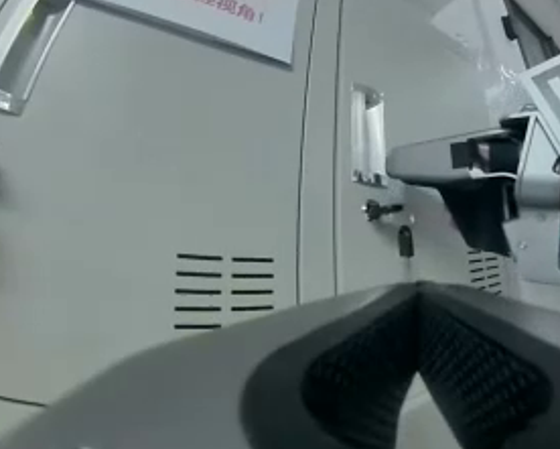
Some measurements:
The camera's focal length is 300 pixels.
**distance from camera to the spot at (x=339, y=88)? (Unit: centimeters) No need to be exact.**
28

**Which of the two, the spot at (x=548, y=90) or the spot at (x=487, y=277), is further from the camera?**
spot at (x=487, y=277)

**What is the direct line distance between the spot at (x=548, y=90) and the spot at (x=163, y=222)? (Unit: centimeters) No need to be exact.**
26

**So is the spot at (x=220, y=285) further from the camera than 10 cm, would you say? Return a boolean.**
True

**Find the real distance, not the image one, between the spot at (x=325, y=122) and the spot at (x=487, y=277). (Unit: centimeters) No need to be exact.**
27

